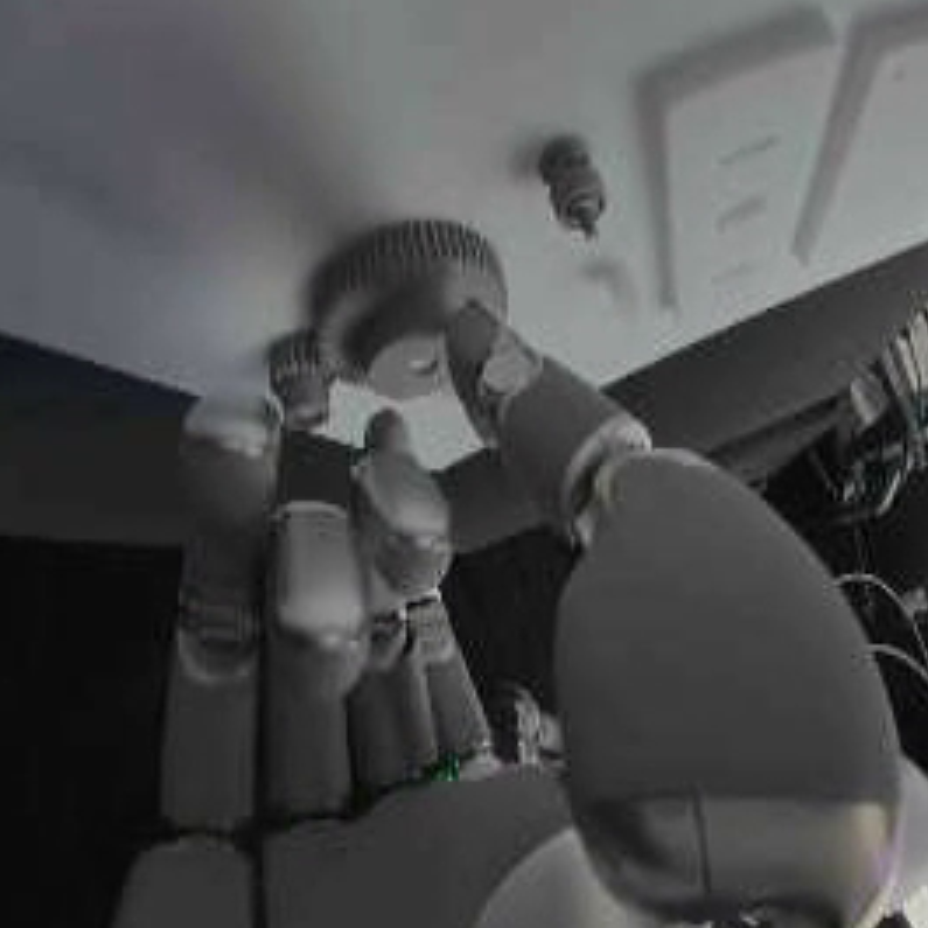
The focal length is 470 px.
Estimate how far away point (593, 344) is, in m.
0.212
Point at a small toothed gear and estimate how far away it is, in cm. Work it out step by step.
Pixel: (383, 306)
Endpoints: (318, 339), (501, 278)
Span in pixels = √((501 - 318)² + (339 - 278)²) = 193 px
Actual span ≈ 5.4 cm
Depth = focal length · actual span / span in pixels = 470 · 5.4 / 193 = 13.2 cm
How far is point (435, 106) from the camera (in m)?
0.087
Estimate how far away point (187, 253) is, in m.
0.094
